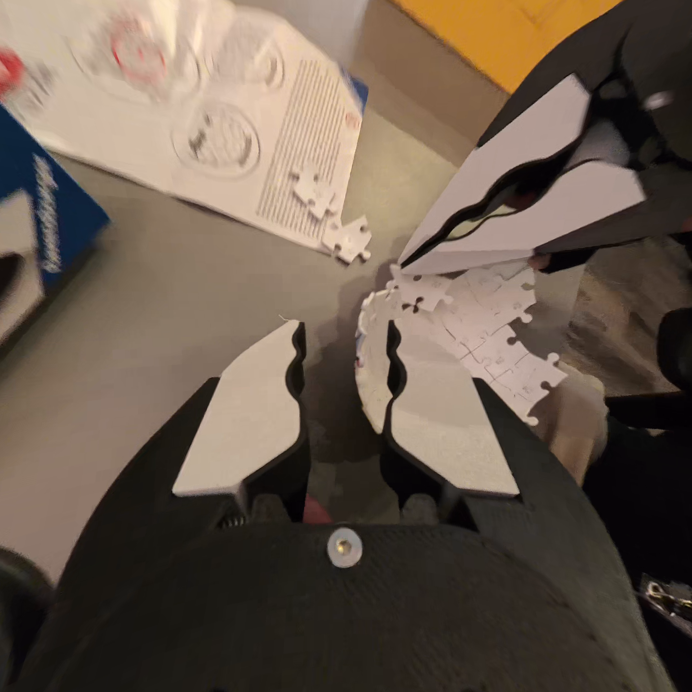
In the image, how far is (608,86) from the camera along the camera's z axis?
0.384 ft

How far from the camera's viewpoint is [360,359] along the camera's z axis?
142mm

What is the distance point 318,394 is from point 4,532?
0.153 metres

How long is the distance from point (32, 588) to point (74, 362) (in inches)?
3.88

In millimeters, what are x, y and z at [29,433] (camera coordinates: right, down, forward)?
(-147, 40, 135)

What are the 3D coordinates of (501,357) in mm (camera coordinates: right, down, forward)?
(104, 8, 194)

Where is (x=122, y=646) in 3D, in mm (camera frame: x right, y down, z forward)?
(-30, 41, 39)

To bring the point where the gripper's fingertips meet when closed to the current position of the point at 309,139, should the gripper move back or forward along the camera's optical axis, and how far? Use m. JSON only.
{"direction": "forward", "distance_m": 0.063}

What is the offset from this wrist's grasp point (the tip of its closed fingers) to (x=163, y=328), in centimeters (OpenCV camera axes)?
(-10.1, 0.1, 1.7)

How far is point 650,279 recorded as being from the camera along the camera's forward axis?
1.669 m

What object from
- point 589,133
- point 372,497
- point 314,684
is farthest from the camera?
point 372,497

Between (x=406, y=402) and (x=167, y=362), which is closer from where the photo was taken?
(x=406, y=402)

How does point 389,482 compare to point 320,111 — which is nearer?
point 389,482

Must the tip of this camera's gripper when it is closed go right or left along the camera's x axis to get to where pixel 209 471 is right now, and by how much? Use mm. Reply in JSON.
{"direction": "left", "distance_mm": 31}

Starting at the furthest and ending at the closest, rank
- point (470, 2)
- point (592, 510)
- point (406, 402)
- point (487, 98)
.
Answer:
point (487, 98)
point (470, 2)
point (406, 402)
point (592, 510)

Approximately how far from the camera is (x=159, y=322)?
0.159 meters

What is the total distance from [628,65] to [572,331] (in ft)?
5.105

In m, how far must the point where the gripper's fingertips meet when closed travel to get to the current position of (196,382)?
0.091

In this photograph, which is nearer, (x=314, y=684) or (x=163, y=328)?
(x=314, y=684)

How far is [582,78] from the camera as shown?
0.120m

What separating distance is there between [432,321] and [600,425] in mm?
232

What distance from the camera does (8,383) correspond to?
0.441ft

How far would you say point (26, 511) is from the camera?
0.131m

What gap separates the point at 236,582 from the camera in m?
0.045

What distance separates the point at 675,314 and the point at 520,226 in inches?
8.60

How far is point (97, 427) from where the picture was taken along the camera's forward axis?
144mm

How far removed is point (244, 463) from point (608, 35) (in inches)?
8.00
